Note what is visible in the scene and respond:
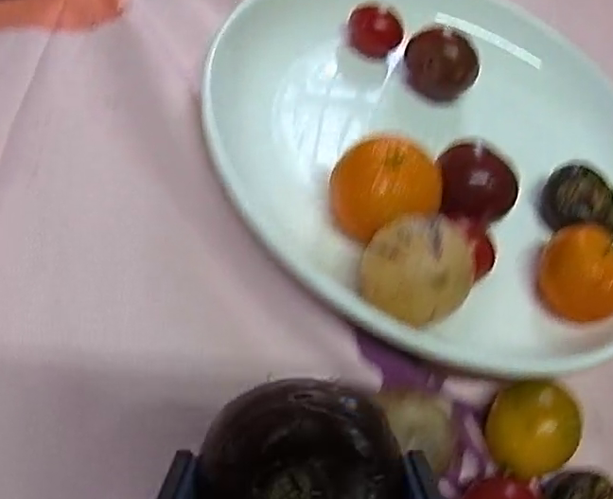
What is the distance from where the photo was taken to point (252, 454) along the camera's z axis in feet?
0.34

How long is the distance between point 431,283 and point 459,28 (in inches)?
8.26

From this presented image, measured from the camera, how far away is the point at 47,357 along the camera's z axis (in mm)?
201

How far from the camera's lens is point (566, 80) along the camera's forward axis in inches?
13.04

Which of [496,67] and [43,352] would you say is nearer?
[43,352]

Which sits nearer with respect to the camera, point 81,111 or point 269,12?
point 81,111

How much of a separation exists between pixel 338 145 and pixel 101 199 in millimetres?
113

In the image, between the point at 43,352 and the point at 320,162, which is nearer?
the point at 43,352

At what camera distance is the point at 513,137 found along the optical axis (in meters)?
0.31

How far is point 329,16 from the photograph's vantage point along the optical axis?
12.25 inches

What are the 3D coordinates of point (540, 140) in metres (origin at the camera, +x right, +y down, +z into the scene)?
(0.135, -0.066, 0.315)

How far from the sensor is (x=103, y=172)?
246 mm

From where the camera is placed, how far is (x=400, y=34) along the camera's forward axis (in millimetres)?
306

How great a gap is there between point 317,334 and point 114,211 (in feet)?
0.33

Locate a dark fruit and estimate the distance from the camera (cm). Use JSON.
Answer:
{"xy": [302, 483], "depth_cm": 10.1}

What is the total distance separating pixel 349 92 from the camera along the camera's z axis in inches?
11.72

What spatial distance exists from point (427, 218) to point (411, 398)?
6.5cm

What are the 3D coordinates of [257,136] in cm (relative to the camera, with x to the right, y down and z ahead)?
(-2.2, -5.2, 26.2)
